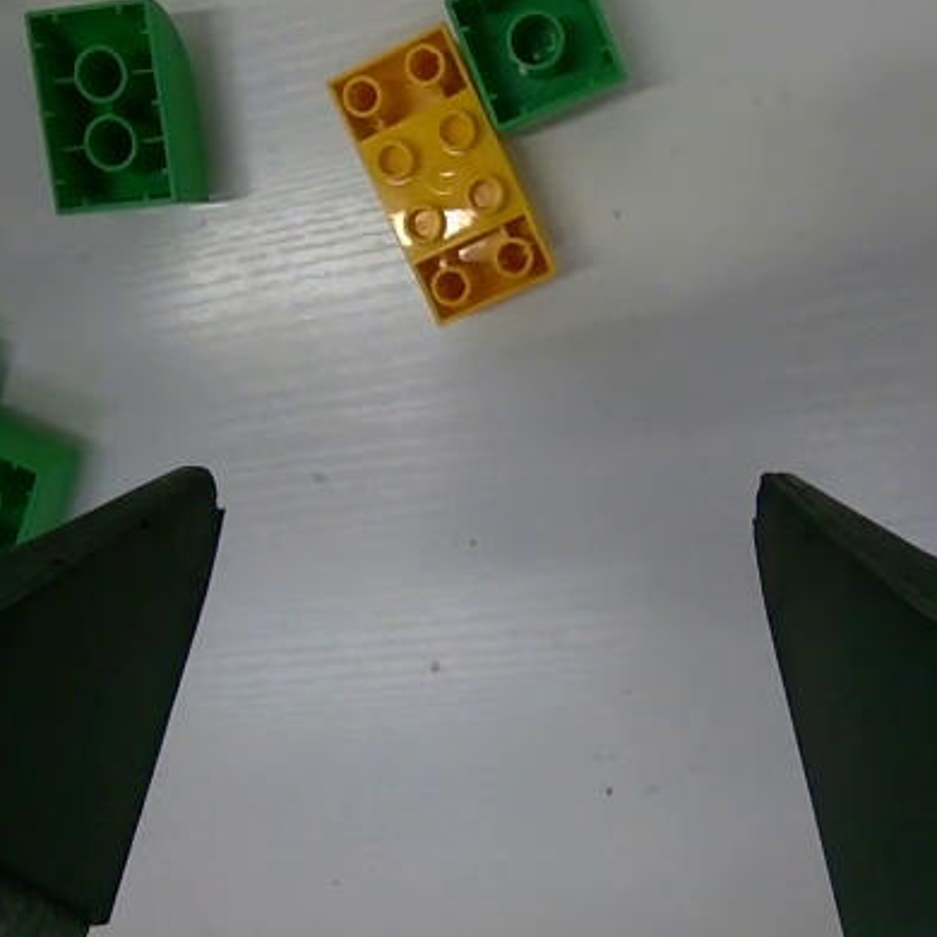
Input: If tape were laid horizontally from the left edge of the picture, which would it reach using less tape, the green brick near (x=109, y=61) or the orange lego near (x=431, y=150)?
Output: the green brick
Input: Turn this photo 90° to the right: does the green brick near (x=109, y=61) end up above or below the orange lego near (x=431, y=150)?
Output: above
